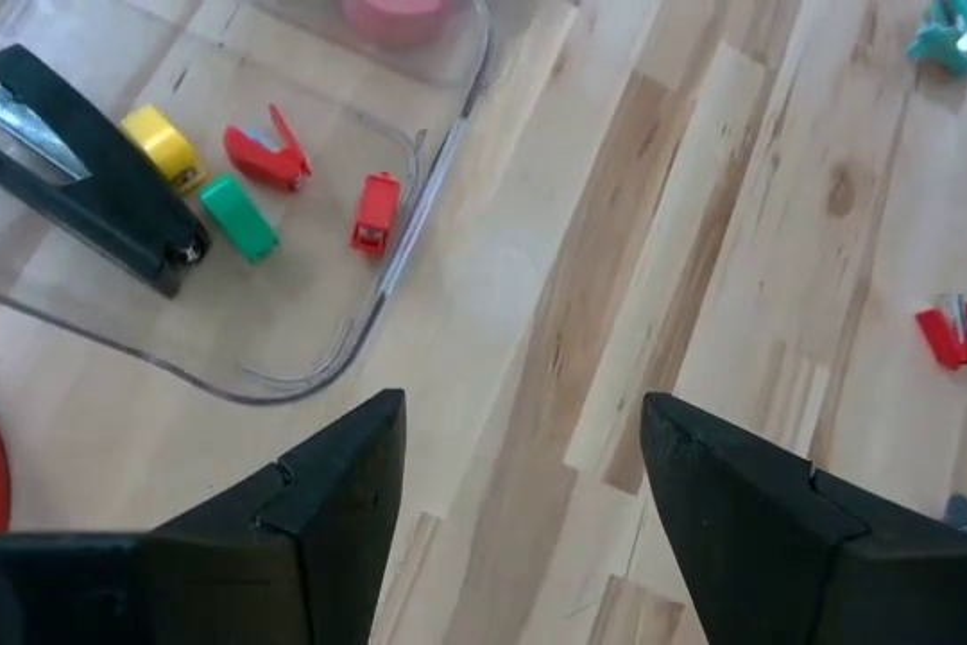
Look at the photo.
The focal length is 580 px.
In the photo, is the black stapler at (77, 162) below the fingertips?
no

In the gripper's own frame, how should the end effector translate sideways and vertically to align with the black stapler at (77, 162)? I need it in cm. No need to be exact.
18 cm to the left / 4 cm up

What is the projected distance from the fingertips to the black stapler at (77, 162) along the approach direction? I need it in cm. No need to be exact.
about 16 cm

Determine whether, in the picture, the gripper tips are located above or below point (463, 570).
above

